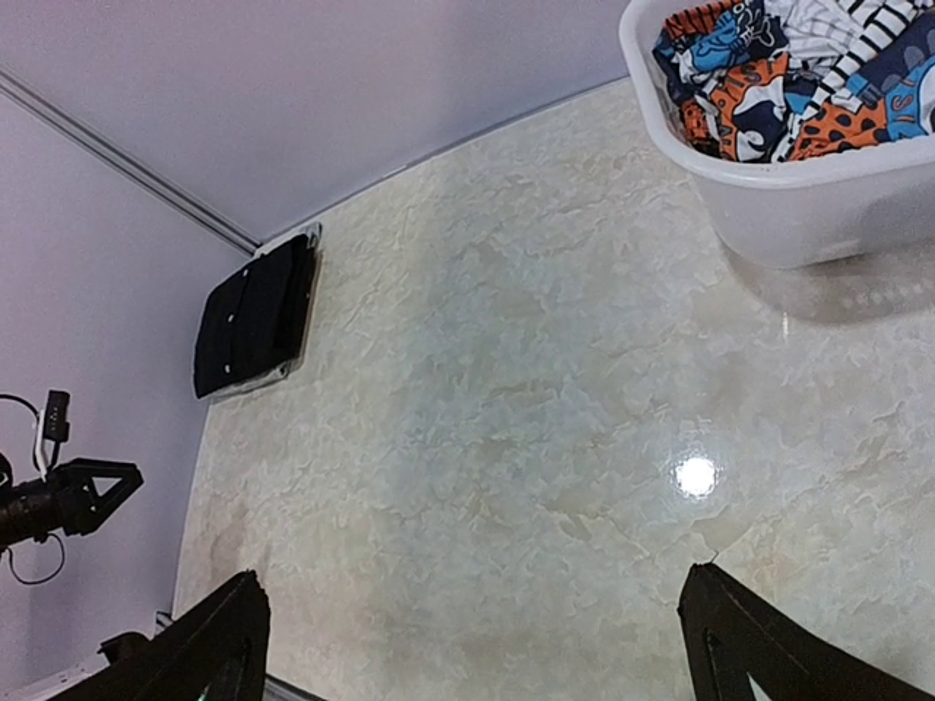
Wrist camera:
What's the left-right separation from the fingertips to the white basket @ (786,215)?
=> Maybe 19.7cm right.
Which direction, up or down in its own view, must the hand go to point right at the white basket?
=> In the picture, up.
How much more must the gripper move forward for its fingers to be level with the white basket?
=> About 20.7cm.
